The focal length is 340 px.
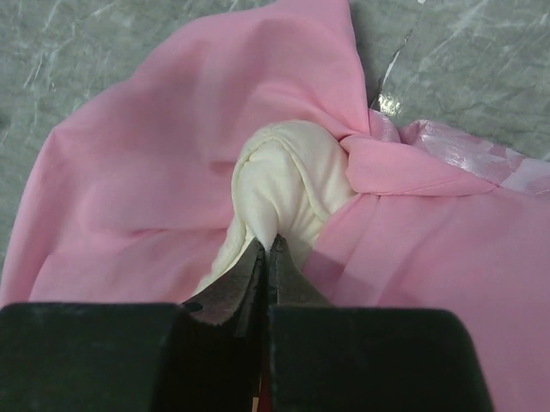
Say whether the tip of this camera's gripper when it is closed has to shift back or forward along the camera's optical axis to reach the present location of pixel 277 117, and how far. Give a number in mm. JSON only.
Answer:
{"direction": "forward", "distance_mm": 36}

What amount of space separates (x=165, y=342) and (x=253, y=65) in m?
0.171

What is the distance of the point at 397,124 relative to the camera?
7.38 inches

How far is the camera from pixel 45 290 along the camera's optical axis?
0.251m

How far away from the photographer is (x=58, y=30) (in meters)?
0.276

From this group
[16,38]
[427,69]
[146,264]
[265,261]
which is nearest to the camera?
[265,261]

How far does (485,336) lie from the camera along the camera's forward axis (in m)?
0.132

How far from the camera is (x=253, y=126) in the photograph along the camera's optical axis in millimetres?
193

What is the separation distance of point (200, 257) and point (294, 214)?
102 mm

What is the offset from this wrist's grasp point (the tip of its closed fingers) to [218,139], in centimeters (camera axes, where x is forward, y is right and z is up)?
(5.3, -3.2, 5.7)

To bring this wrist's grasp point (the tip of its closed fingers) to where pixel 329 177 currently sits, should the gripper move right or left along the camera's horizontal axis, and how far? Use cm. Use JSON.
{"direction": "right", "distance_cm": 2.6}

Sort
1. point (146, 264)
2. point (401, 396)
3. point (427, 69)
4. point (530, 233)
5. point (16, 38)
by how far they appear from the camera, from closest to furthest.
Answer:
point (401, 396) → point (530, 233) → point (427, 69) → point (146, 264) → point (16, 38)

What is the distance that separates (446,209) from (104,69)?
0.868 ft

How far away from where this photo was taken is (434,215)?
0.466ft

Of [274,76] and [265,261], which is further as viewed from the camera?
[274,76]

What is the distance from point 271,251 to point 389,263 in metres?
0.048

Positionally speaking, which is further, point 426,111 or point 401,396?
point 426,111

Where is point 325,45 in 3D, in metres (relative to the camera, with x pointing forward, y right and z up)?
(0.162, 0.021, 0.077)

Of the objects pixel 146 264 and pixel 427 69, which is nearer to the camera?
pixel 427 69

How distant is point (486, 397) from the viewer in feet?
0.096

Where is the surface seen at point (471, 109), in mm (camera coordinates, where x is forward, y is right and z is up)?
(173, 98, 49)

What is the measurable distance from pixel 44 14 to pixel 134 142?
0.532 feet

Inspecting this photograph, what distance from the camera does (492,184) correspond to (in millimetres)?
147

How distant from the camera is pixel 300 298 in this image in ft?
0.269

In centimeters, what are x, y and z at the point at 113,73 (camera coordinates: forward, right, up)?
(26.0, -13.1, 10.2)

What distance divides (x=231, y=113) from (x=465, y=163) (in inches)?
4.90

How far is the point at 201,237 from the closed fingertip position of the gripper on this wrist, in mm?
86
